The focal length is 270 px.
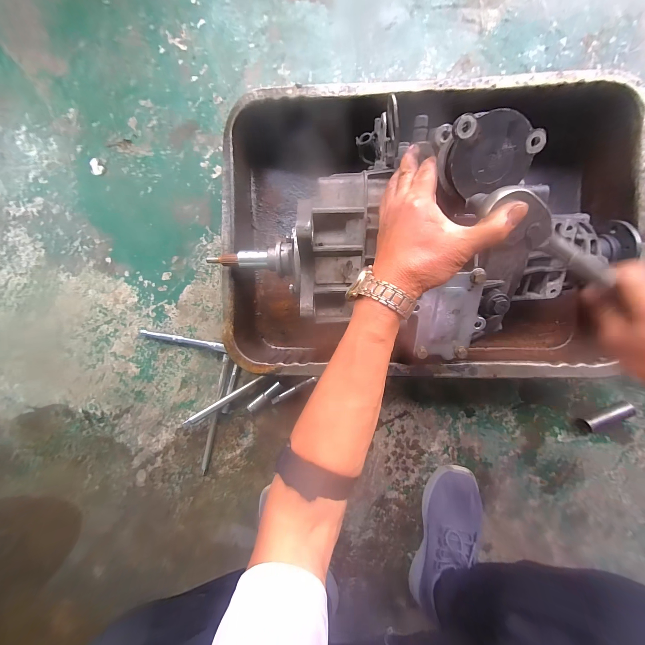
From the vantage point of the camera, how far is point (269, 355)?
0.477 meters

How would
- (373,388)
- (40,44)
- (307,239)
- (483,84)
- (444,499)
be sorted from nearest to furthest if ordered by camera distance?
1. (373,388)
2. (307,239)
3. (483,84)
4. (444,499)
5. (40,44)

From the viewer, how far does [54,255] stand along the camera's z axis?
0.554 meters

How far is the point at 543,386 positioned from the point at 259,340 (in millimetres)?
535

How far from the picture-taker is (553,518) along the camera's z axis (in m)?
0.512

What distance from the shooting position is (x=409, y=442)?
0.521 metres

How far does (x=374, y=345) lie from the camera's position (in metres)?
0.241

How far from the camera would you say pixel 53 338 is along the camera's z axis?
0.552m

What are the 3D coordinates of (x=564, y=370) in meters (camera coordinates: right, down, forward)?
(0.358, 0.071, 0.400)

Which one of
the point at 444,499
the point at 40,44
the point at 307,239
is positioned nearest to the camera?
the point at 307,239

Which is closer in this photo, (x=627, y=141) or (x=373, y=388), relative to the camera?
(x=373, y=388)

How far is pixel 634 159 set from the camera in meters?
0.389

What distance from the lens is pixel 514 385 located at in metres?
0.507

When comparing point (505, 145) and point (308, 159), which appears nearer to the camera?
point (505, 145)

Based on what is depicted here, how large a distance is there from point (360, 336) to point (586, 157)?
0.528 metres

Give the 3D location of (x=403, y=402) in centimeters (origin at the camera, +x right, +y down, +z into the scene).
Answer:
(15.7, 15.4, 52.2)

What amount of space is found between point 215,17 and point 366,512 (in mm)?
989

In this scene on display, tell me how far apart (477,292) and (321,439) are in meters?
0.257

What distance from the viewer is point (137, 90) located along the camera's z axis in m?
0.528

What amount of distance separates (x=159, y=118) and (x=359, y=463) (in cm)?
68.4

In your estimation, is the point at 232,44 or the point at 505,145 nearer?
the point at 505,145

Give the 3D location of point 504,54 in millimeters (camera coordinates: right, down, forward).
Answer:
(324, -478, 483)

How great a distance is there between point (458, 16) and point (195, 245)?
0.640 metres
